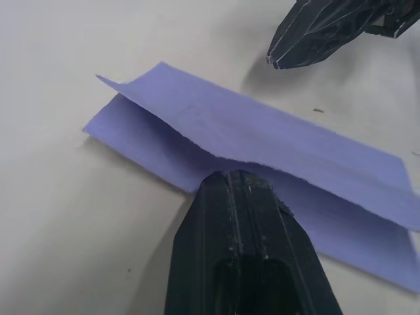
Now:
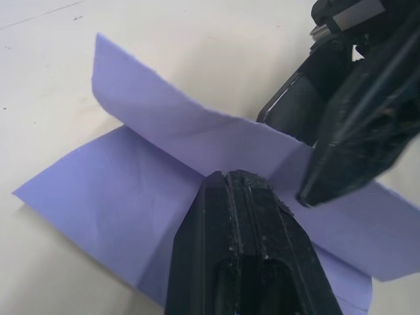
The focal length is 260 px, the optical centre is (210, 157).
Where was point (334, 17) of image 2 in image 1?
out of view
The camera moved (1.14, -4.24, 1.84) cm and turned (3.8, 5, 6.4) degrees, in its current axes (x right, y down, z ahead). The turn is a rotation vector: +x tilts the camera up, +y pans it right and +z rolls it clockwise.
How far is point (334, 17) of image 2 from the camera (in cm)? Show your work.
Match in image 1: out of view, so can't triangulate
Depth ≈ 10.9 cm
